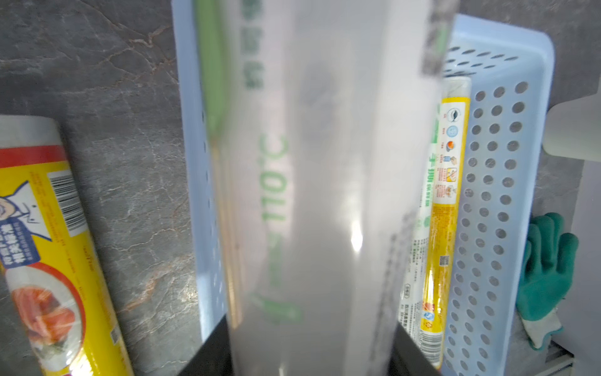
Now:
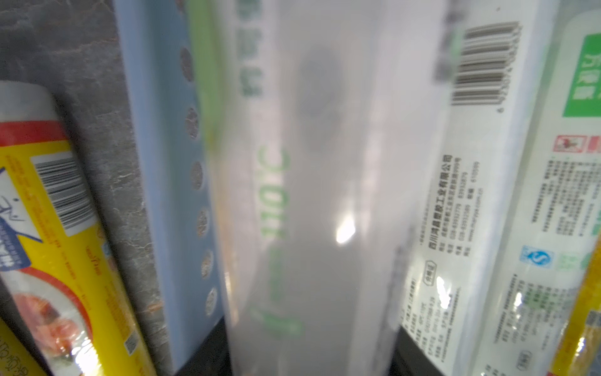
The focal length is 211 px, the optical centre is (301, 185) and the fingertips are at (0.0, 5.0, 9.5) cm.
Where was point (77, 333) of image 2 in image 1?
[73, 321]
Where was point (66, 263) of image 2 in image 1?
[69, 258]
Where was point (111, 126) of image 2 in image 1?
[106, 149]
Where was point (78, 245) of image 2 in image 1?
[77, 244]
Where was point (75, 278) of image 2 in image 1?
[75, 272]
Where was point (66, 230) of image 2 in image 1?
[69, 231]
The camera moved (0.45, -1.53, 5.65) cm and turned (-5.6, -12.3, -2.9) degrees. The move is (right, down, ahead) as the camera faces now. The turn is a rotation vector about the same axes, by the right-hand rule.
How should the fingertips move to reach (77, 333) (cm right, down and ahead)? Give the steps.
Match in image 1: (73, 321)
Lens distortion: small
With the camera's turn undone = (73, 321) rotated by (5.6, 12.3, 2.9) degrees = (157, 266)
Disparity in x = 157 - 77 = 80 px
Pixels from centre = 157 - 301 = -144 px
Depth = (focal length × move right - pixels from centre × move ahead) / disparity = (211 × 0.45 - (-144) × 5.65) / 80 = (94.95 - (-813.6)) / 80 = 908.55 / 80 = 11.4 cm
Right of the camera ≈ -12.2 cm
Down from the camera ≈ 7.5 cm
Offset = (right, down, depth) - fingertips = (-12.2, 7.5, 11.4) - (0.0, 5.0, 9.5) = (-12.2, 2.5, 1.9) cm
Between the fingers? no
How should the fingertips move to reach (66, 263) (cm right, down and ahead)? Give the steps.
Match in image 1: (69, 258)
Lens distortion: small
With the camera's turn undone = (69, 258) rotated by (5.6, 12.3, 2.9) degrees = (153, 217)
Disparity in x = 153 - 66 = 87 px
Pixels from centre = 153 - 301 = -148 px
Depth = (focal length × move right - pixels from centre × move ahead) / disparity = (211 × 0.45 - (-148) × 5.65) / 87 = (94.95 - (-836.2)) / 87 = 931.15 / 87 = 10.7 cm
Right of the camera ≈ -12.0 cm
Down from the camera ≈ 3.7 cm
Offset = (right, down, depth) - fingertips = (-12.0, 3.7, 10.7) - (0.0, 5.0, 9.5) = (-12.0, -1.3, 1.2) cm
Between the fingers? no
